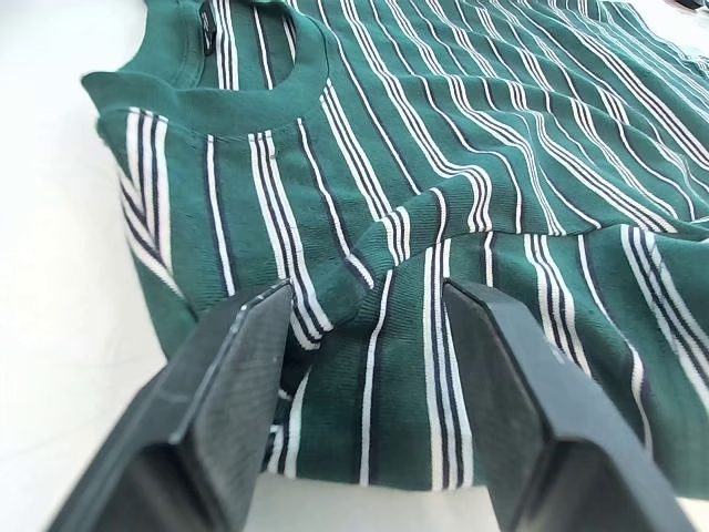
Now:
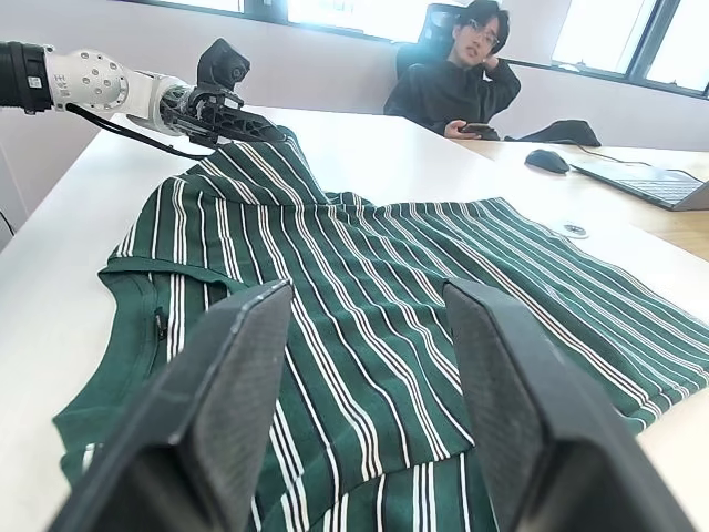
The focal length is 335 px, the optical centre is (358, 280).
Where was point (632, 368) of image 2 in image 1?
out of view
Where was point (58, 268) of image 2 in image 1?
out of view
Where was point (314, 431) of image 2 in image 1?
[403, 180]
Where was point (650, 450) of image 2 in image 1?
out of view
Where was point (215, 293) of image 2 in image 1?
[270, 24]
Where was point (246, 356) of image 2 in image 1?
on the gripper
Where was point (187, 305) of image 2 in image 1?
[236, 27]
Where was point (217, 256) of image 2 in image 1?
out of view
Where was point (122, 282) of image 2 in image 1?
out of view
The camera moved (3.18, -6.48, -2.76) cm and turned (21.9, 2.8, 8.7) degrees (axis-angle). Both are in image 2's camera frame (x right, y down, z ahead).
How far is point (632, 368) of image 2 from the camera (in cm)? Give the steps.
In image 1: out of view, so can't triangulate
Estimated depth ≈ 23.2 cm
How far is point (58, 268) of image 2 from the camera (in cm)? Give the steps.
In image 1: out of view, so can't triangulate
Estimated depth ≈ 26.7 cm
